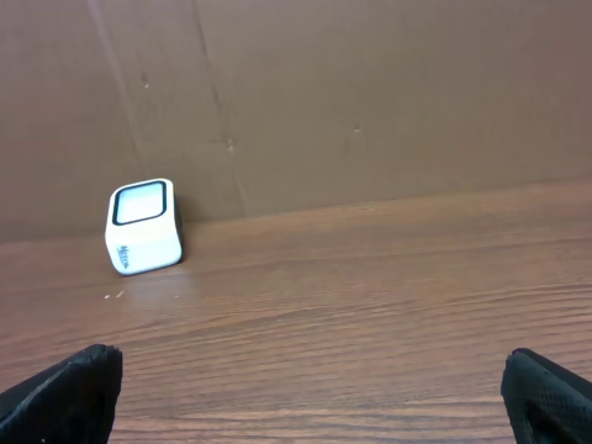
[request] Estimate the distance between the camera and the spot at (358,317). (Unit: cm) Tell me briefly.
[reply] Estimated at 38.8cm.
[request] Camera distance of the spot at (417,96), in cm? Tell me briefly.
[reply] Somewhere near 55.3cm.
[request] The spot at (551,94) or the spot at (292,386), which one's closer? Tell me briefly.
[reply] The spot at (292,386), I think.
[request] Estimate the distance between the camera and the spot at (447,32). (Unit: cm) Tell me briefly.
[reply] The depth is 51.4cm.
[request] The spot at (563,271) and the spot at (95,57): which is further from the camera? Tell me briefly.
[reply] The spot at (95,57) sits farther back.
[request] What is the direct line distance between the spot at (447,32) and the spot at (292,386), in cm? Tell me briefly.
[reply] My estimate is 47.2cm.
